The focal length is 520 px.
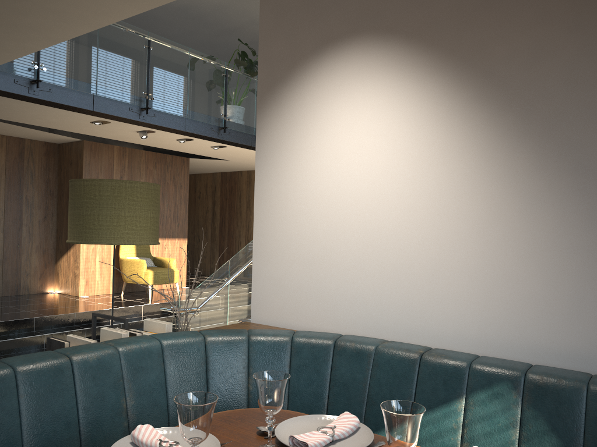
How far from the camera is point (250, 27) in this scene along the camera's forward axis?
11.6 metres

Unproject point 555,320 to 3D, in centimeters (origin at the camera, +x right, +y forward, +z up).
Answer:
(85, 170, -30)

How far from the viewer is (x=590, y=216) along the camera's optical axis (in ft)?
5.41

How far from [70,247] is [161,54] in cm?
388

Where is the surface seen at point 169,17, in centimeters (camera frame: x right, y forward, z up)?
(-277, 1115, 461)

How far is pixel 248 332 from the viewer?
208 centimetres

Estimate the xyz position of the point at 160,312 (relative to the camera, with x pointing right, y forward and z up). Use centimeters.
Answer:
(-225, 841, -134)

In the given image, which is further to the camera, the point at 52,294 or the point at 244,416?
the point at 52,294

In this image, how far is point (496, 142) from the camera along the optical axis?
1.83 m

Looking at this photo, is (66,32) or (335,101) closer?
(335,101)

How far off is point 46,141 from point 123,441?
29.4ft

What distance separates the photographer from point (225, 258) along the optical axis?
1308 cm

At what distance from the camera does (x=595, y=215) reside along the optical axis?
1642mm

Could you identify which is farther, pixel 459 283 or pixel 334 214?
pixel 334 214

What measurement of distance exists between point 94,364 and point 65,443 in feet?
0.79

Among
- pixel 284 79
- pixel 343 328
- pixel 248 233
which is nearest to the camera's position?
pixel 343 328

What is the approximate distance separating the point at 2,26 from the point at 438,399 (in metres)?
4.00

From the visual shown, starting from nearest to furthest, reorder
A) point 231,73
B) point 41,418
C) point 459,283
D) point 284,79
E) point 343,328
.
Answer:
point 41,418 → point 459,283 → point 343,328 → point 284,79 → point 231,73

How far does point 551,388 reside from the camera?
1.53m

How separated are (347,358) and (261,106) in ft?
4.14

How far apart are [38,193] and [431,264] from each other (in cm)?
875

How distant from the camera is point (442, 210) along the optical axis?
1.94 m

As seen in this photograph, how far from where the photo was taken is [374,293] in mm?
2105
